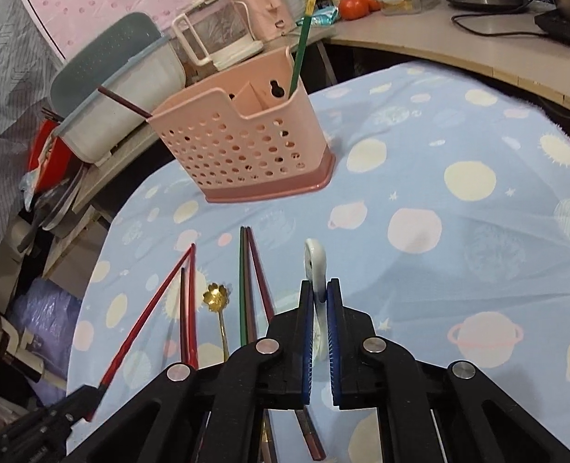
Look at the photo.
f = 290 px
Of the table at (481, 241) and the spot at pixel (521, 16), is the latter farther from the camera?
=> Yes
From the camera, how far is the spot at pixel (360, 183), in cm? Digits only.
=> 28.5
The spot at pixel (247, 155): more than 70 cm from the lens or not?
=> No
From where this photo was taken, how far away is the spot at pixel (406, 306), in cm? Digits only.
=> 18.8
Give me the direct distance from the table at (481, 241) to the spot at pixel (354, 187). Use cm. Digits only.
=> 13.9
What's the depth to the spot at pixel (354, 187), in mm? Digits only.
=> 285
